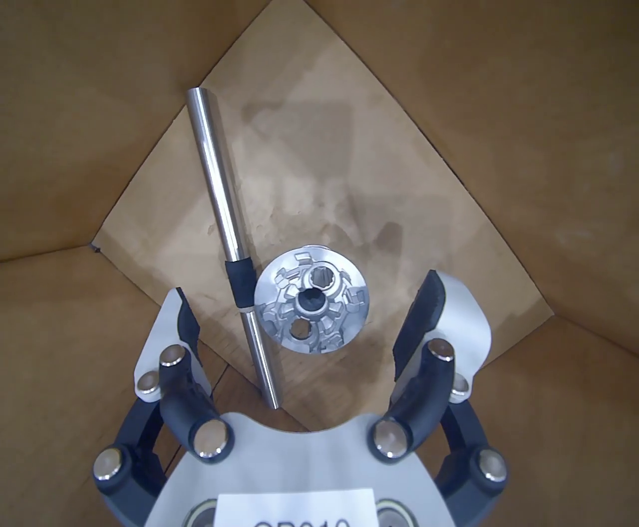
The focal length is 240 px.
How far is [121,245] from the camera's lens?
18.3cm

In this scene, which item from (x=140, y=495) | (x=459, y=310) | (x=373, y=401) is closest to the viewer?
(x=140, y=495)

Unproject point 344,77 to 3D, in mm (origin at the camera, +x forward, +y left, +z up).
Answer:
(145, -21, 122)

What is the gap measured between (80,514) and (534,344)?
30.2 cm

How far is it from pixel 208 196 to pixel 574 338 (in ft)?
0.975

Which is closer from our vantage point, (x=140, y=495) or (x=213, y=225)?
(x=140, y=495)

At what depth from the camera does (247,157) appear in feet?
0.522

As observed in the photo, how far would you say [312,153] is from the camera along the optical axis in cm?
15.8

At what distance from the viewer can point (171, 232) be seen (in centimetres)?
18.0

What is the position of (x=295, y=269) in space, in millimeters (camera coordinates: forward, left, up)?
(145, 10, -1)

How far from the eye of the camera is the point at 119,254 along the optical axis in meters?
0.185

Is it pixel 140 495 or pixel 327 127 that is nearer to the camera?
pixel 140 495

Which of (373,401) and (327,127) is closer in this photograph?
(327,127)

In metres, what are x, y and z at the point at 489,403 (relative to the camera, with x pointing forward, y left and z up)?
(0.188, -0.143, -0.106)

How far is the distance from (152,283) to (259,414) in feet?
0.443

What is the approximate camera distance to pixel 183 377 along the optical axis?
76 millimetres

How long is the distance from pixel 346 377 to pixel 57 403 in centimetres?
17.9

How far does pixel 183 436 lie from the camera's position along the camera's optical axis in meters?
0.065

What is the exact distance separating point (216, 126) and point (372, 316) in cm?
17.3

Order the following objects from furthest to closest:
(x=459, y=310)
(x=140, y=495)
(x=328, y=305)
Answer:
(x=328, y=305), (x=459, y=310), (x=140, y=495)

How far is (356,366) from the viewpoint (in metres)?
0.201

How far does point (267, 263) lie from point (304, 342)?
63 millimetres

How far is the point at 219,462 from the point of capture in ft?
0.203
